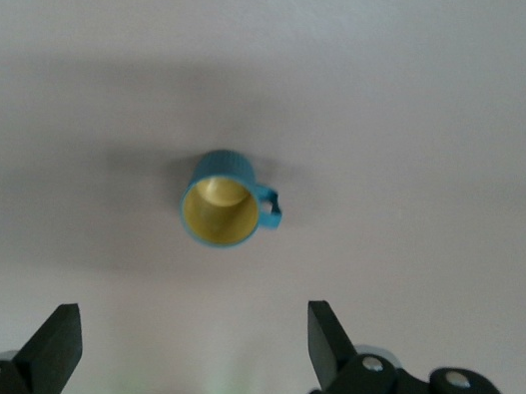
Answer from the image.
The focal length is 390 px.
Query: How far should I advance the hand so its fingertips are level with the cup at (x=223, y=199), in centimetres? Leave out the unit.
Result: 32.0
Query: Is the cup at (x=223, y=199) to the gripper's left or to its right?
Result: right
